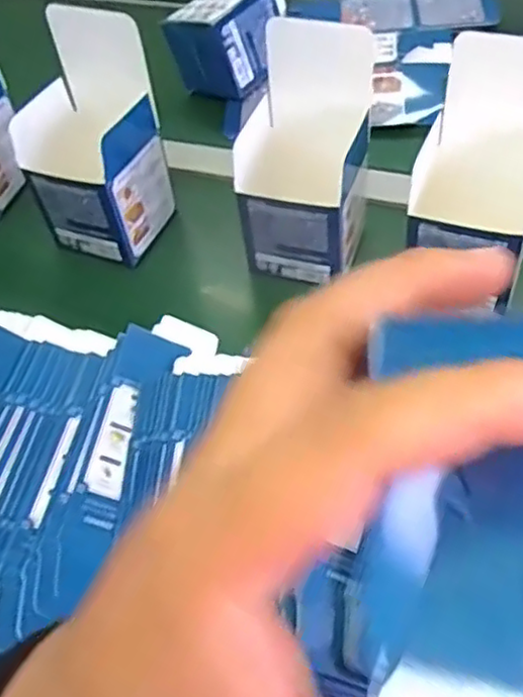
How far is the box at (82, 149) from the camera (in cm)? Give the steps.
Endpoints: (59, 3), (112, 262)
Actual size ≈ 21.8 cm
Size in pixels = √((112 - 59)² + (262 - 3)²) = 264 px
Focal length ≈ 680 px
Depth = focal length × actual size / size in pixels = 680 × 21.8 / 264 = 56.2 cm
